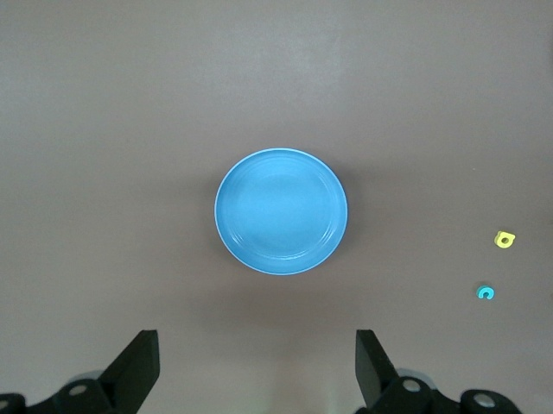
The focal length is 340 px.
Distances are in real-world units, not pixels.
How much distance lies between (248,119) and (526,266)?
19.70 inches

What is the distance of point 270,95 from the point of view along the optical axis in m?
0.47

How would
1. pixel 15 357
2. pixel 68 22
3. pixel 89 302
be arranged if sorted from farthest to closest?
pixel 15 357 > pixel 89 302 > pixel 68 22

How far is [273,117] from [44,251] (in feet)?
1.44

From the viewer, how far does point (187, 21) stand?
0.45m

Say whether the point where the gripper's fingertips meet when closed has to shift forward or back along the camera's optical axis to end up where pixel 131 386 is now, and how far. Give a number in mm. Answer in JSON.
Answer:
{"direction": "back", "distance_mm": 41}

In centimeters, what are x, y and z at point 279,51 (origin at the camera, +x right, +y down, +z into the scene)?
(0.0, -22.0, 45.9)

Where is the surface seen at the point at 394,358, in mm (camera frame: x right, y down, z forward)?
(205, 263, 592)

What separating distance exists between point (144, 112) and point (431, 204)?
0.45 metres

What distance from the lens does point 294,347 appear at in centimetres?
59.2

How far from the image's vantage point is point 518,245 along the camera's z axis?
1.727 feet

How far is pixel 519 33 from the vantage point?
1.453 ft

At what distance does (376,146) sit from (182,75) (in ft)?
0.97

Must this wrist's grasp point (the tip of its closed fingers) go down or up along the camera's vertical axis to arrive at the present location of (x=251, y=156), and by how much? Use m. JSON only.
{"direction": "up", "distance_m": 0.139}

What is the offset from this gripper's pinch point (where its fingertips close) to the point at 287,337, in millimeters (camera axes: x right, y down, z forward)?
(24, 161, 422)

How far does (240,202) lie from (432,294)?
1.155 ft

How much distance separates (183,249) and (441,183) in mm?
416

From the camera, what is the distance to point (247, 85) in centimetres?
47.3

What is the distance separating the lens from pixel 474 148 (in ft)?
1.60

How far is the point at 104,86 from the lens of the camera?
478 mm

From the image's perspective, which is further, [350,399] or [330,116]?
[350,399]

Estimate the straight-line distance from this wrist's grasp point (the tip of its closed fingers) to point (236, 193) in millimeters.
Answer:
360

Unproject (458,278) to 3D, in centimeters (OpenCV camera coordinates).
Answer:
(29.4, 11.1, 54.5)

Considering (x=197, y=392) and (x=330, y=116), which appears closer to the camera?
(x=330, y=116)

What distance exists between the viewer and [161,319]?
23.00 inches

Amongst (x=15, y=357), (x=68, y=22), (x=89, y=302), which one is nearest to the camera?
(x=68, y=22)

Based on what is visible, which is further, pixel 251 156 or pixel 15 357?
pixel 15 357
